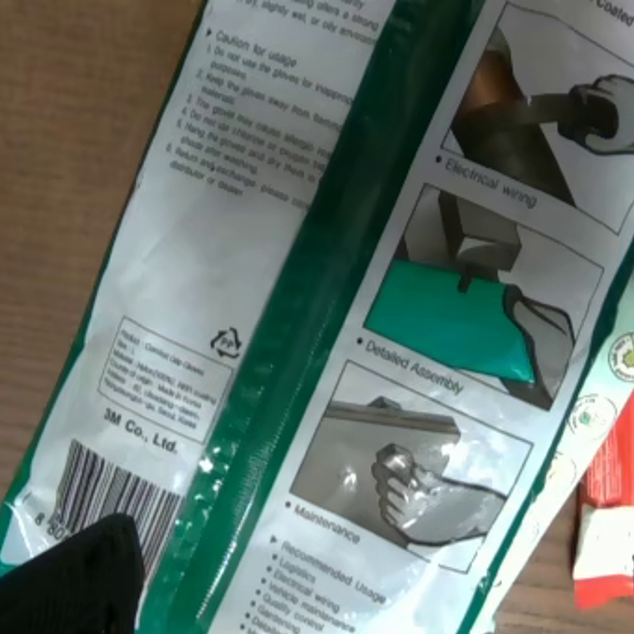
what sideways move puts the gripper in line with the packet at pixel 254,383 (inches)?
1.3 in to the left
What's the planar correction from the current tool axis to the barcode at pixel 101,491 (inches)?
3.0 in to the left / 1.5 in down
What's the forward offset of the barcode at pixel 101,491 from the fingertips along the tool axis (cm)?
5.9 cm
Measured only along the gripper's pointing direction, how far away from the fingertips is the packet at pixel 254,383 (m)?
0.064 m
